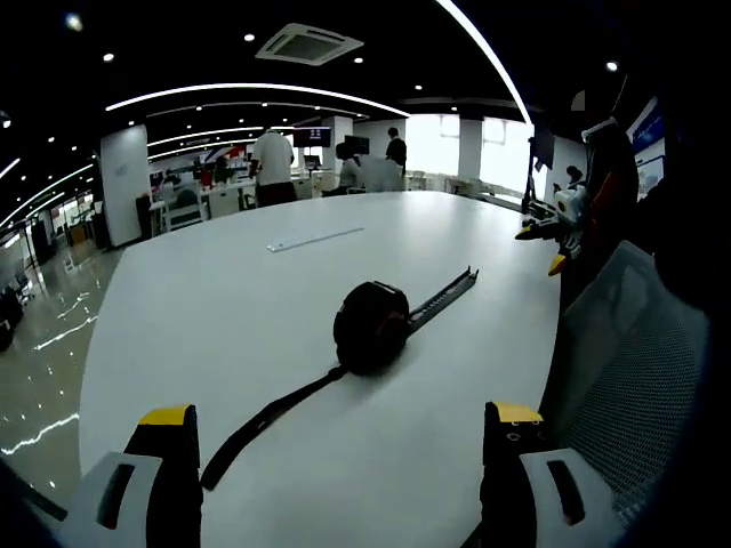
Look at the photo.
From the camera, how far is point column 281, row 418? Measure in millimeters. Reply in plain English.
Looking through the camera, point column 281, row 418 is about 205 millimeters away.
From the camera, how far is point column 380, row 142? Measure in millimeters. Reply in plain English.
Looking through the camera, point column 380, row 142 is about 6376 millimeters away.
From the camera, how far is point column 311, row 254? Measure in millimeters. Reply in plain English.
Looking through the camera, point column 311, row 254 is about 560 millimeters away.
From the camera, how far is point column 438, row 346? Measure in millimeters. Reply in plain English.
Looking through the camera, point column 438, row 346 is about 293 millimeters away.
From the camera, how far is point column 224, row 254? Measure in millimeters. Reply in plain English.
Looking through the camera, point column 224, row 254 is about 586 millimeters away.
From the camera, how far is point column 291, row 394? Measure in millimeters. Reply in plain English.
Looking through the camera, point column 291, row 394 is about 228 millimeters away.
